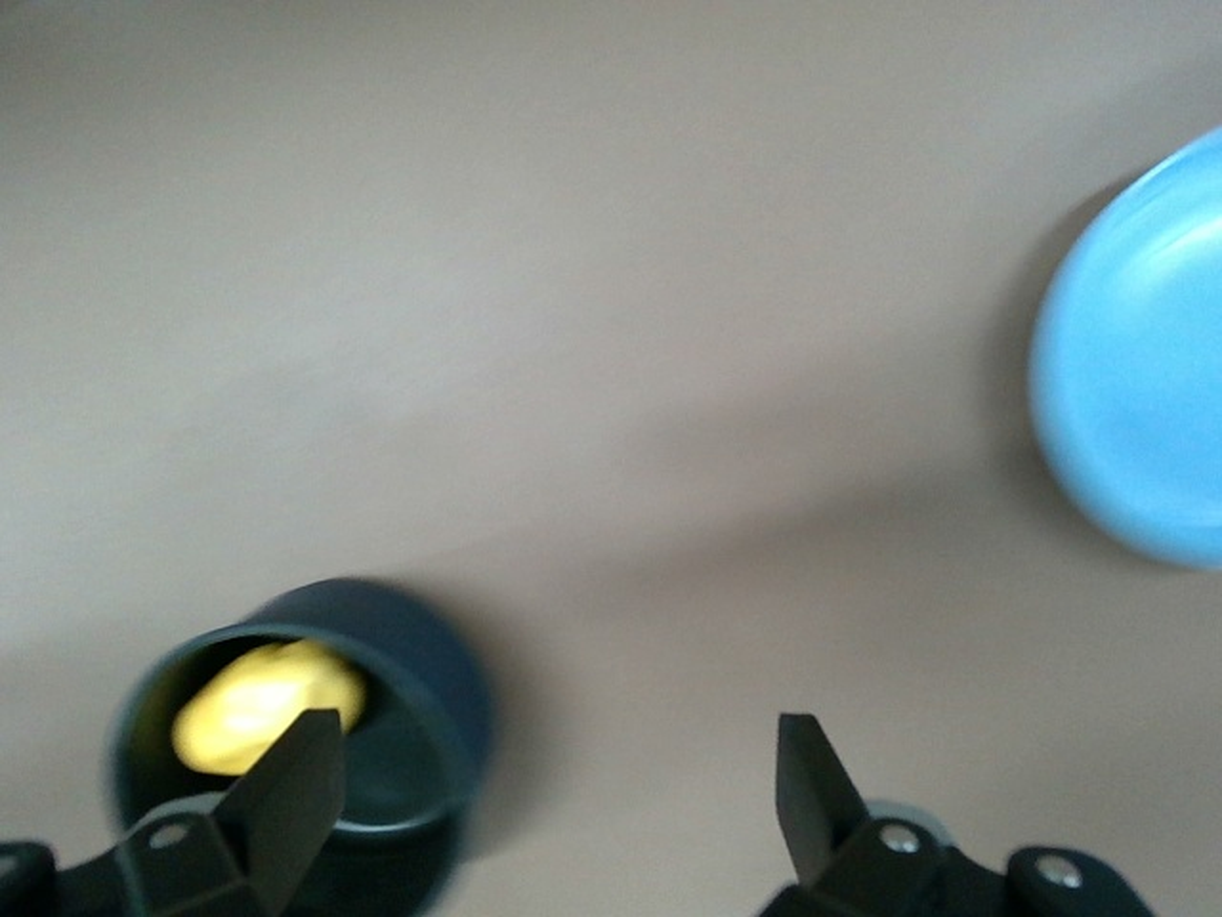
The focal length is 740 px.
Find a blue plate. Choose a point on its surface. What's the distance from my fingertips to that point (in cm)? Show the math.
Where the fingertips would meet: at (567, 730), depth ~ 16.4 cm
Blue plate: at (1127, 348), depth ~ 34.9 cm
Ahead = object depth - fingertip depth = 34.9 - 16.4 = 18.5 cm
Right of the fingertips ~ 25.5 cm
Down from the fingertips ~ -11.4 cm
Distance = sqrt(ahead**2 + right**2 + down**2) = sqrt(18.5**2 + 25.5**2 + (-11.4)**2) = 33.5 cm
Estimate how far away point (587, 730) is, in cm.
41.1
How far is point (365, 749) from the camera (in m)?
0.416
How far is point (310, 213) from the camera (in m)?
0.377
